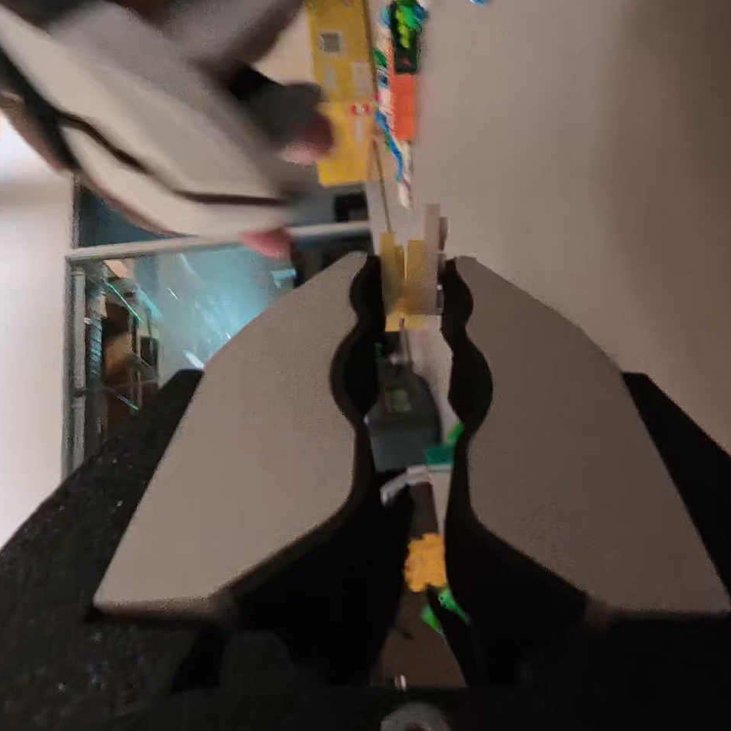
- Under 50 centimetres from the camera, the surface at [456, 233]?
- yes
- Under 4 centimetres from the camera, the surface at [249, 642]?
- no
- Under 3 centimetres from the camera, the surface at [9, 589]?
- no
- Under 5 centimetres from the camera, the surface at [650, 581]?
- no
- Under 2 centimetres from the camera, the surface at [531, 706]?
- no
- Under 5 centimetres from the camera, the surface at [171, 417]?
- no
